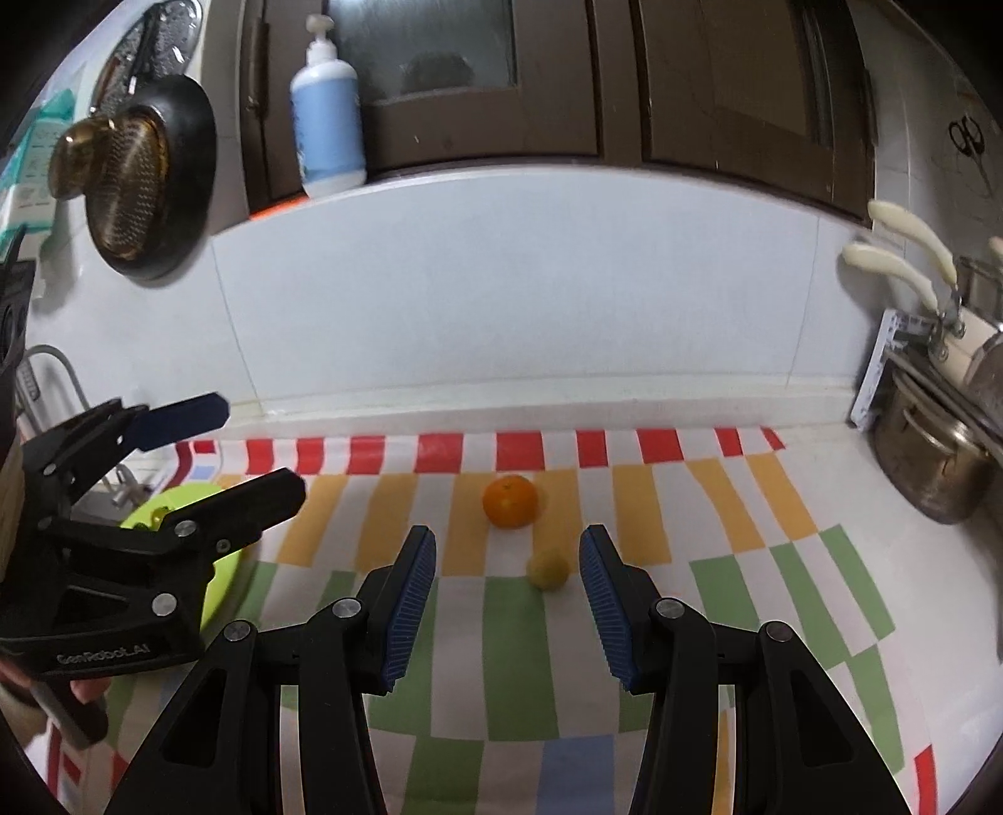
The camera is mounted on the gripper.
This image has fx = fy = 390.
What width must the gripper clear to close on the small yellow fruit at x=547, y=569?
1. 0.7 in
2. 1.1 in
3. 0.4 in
2.

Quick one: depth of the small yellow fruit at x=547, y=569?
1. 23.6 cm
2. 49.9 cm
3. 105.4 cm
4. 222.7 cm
1.

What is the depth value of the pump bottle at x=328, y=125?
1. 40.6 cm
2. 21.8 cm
2.

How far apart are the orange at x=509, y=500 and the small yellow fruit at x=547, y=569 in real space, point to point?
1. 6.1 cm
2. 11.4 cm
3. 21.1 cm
1.

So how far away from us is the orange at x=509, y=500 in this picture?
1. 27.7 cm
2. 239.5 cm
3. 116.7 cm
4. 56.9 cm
1.

